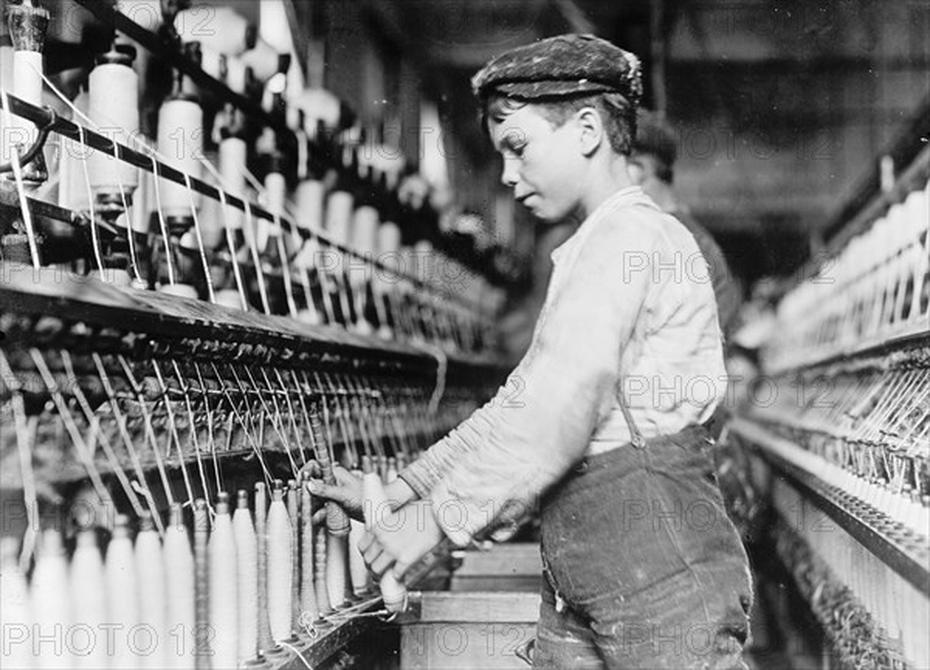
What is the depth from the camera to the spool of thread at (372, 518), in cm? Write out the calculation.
Edge pixels: (369, 472), (396, 613)
Actual span across the view ≈ 22.1 cm
Span in the image = sqrt((396 - 369)^2 + (613 - 472)^2) = 144 px
Focal length ≈ 1270 px
Depth = focal length * actual span / span in the image = 1270 * 22.1 / 144 = 194.9 cm
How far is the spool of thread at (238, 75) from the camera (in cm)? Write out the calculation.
Edge pixels: (237, 58), (236, 93)
Actual span across the view ≈ 10.4 cm
Span in the image = sqrt((237 - 236)^2 + (93 - 58)^2) = 35 px
Depth = focal length * actual span / span in the image = 1270 * 10.4 / 35 = 377.4 cm
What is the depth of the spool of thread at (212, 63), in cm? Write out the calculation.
Edge pixels: (200, 42), (223, 80)
Actual span across the view ≈ 12.4 cm
Span in the image = sqrt((223 - 200)^2 + (80 - 42)^2) = 44 px
Depth = focal length * actual span / span in the image = 1270 * 12.4 / 44 = 357.9 cm
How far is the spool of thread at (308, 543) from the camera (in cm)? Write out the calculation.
Edge pixels: (302, 482), (310, 621)
Actual span across the view ≈ 26.3 cm
Span in the image = sqrt((310 - 302)^2 + (621 - 482)^2) = 139 px
Depth = focal length * actual span / span in the image = 1270 * 26.3 / 139 = 240.3 cm
